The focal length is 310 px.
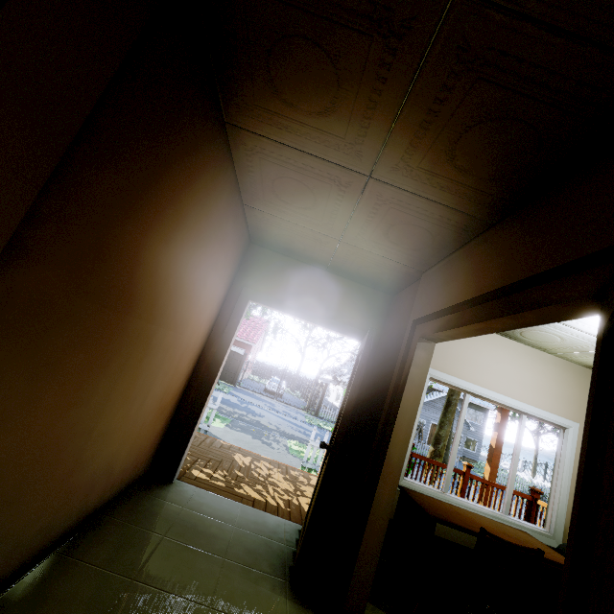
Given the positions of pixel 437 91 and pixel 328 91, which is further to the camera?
pixel 328 91

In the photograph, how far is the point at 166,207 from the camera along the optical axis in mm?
1688

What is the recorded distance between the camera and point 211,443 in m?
4.96

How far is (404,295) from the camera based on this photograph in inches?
135

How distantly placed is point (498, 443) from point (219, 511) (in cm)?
597

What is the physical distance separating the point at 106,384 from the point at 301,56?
1.97 m

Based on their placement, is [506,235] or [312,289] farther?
[312,289]

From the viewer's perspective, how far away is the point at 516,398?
3.71 metres

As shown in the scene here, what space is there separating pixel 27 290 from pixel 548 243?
2.13 m

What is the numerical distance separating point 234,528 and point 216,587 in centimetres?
79

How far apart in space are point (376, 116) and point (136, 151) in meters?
1.14

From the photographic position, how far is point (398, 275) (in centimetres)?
325

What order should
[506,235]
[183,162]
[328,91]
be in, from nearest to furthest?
1. [328,91]
2. [183,162]
3. [506,235]

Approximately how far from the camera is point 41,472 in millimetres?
1473

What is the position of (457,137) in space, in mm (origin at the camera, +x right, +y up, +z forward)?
(736, 831, 1506)

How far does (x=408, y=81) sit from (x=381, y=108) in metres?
0.19

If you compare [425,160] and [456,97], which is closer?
[456,97]

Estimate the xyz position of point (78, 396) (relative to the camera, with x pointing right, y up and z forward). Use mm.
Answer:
(-1144, -449, 1535)

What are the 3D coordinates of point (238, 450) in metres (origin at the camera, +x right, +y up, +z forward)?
(-1.15, -2.39, 5.12)

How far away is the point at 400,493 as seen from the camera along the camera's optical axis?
10.1 feet

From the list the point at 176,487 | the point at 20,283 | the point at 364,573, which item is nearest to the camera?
the point at 20,283

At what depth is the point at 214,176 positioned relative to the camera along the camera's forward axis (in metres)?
2.13

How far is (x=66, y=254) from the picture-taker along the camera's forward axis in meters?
1.15
